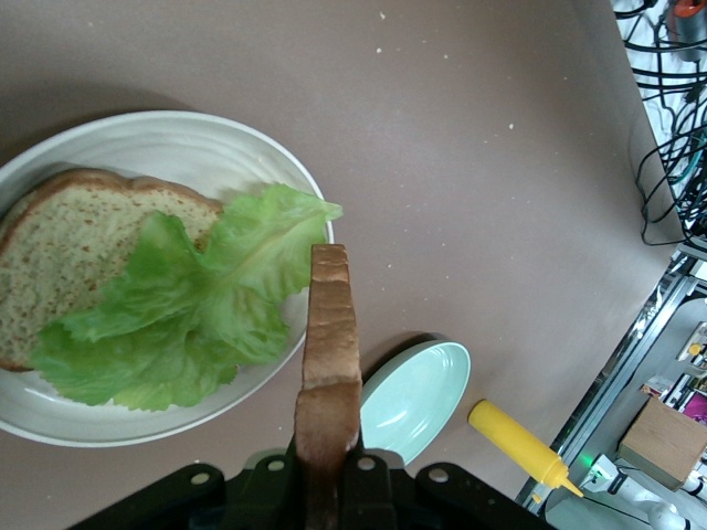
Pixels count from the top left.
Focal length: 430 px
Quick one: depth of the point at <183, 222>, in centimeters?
22.6 centimeters, roughly.
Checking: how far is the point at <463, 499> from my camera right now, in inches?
Looks like 3.9 inches.
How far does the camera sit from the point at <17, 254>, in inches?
Somewhere near 7.2 inches.
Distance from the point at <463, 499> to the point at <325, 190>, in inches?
Around 9.3 inches, point to point.
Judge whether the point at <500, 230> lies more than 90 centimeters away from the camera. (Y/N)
N
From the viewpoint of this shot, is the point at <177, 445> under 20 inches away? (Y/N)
Y
